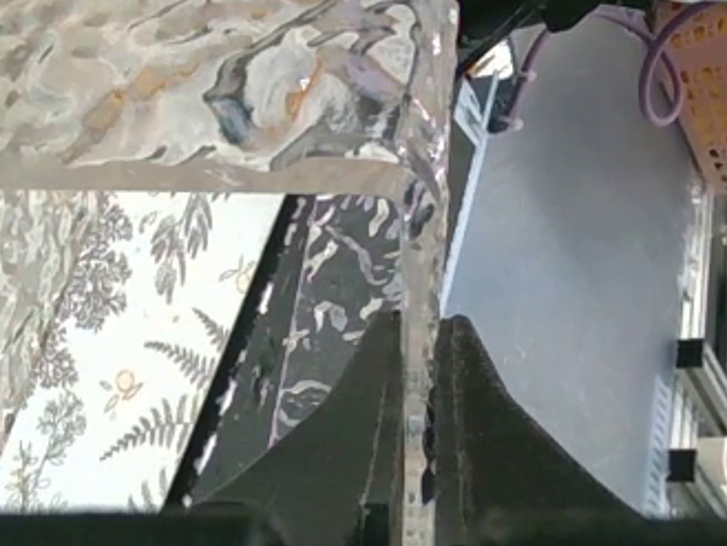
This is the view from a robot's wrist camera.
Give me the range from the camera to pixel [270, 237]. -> 16.5 inches
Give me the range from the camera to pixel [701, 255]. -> 38.6 inches
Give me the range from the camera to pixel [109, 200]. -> 13.7 inches
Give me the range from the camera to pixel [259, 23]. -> 4.2 inches
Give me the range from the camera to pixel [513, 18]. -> 19.5 inches
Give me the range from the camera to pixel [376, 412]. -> 3.9 inches
